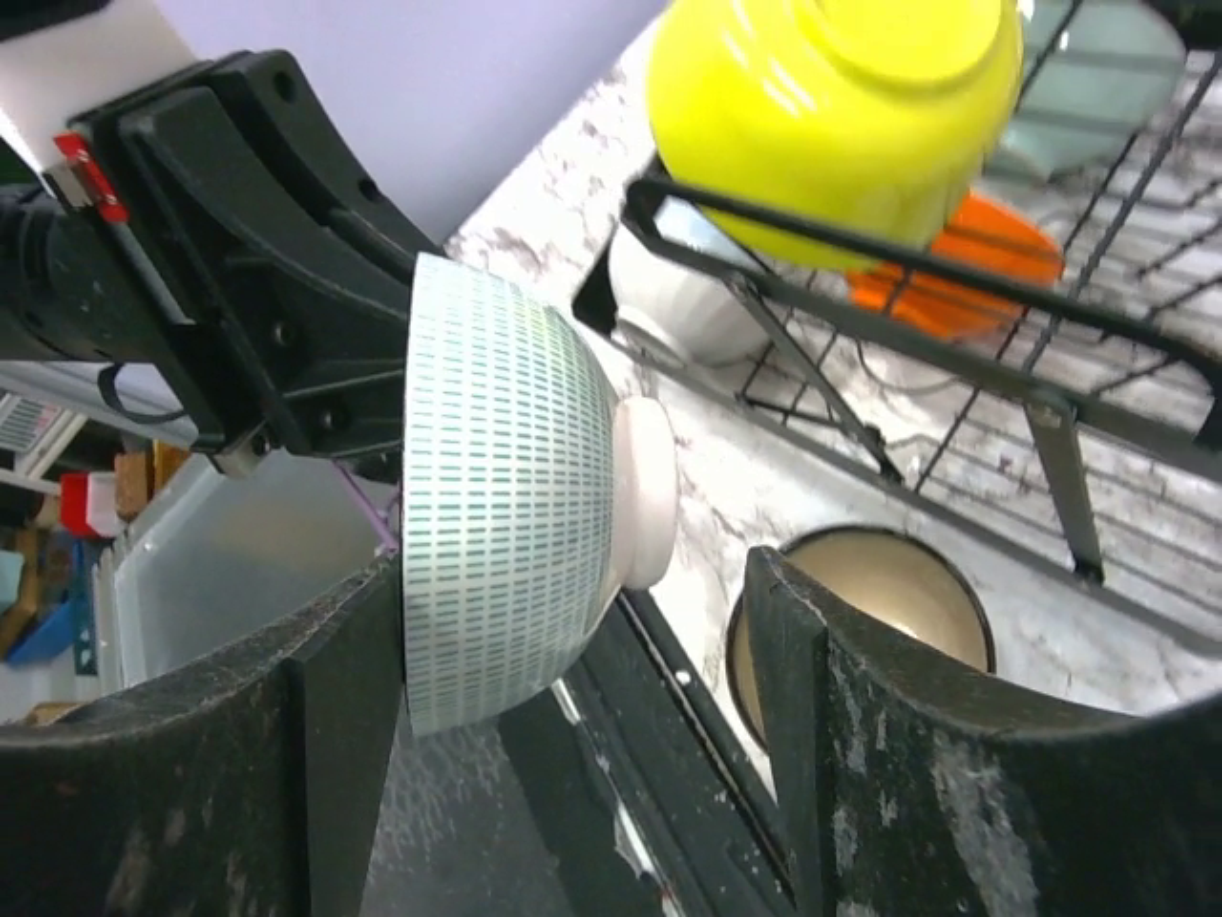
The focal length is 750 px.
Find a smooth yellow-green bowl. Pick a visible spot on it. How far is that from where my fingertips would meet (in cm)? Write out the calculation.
Where the fingertips would meet: pixel (587, 562), depth ≈ 14.9 cm
Smooth yellow-green bowl: pixel (846, 113), depth ≈ 19.0 cm
Forward = object depth - fingertip depth = 19.0 - 14.9 = 4.1 cm
Right of the fingertips ≈ 6.5 cm
Down from the fingertips ≈ -10.9 cm
Total distance = sqrt(forward^2 + right^2 + down^2) = sqrt(4.1^2 + 6.5^2 + (-10.9)^2) = 13.3 cm
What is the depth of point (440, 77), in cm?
67.1
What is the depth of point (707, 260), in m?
0.235
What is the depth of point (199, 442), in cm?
21.1
